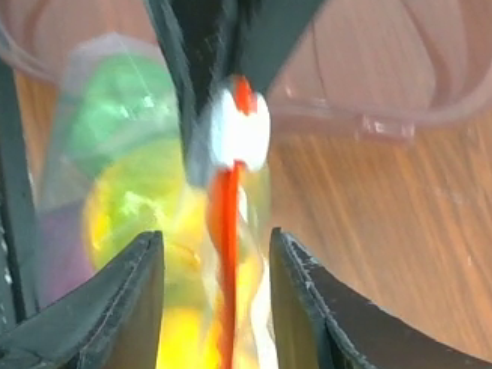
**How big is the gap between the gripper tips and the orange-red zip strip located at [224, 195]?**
1.7 centimeters

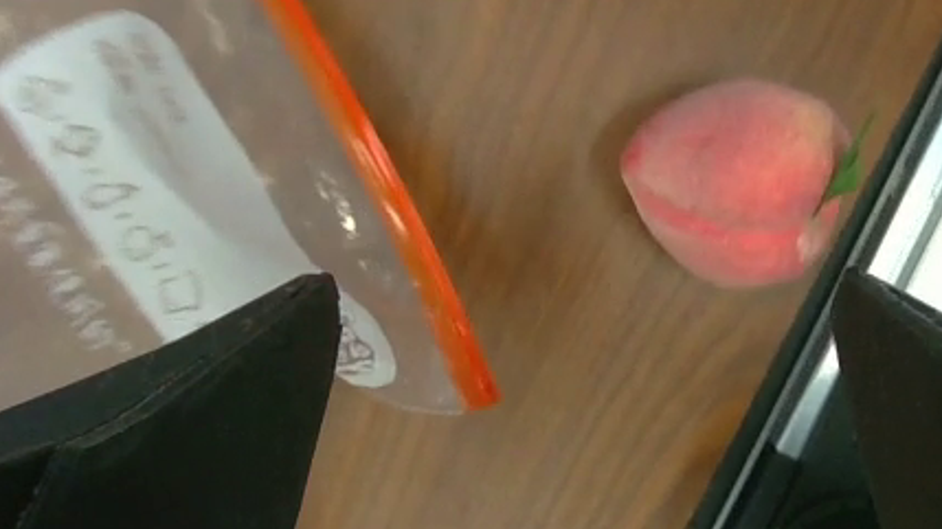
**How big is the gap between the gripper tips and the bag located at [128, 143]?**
24.7 centimeters

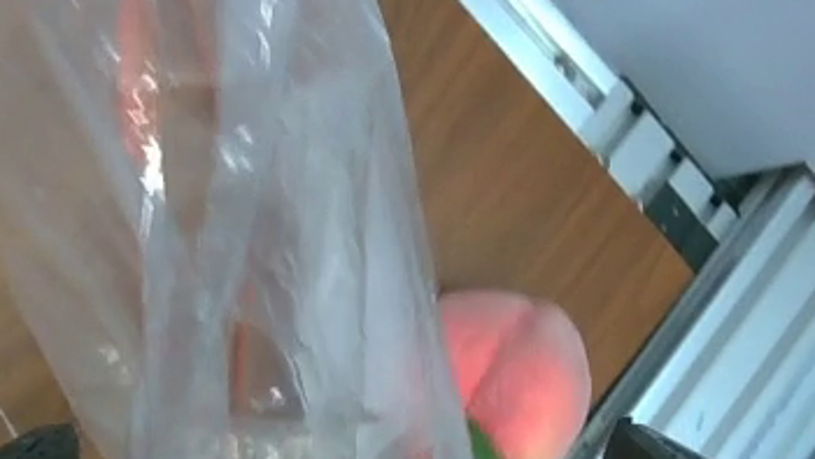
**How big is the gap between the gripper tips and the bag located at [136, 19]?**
21.3 centimeters

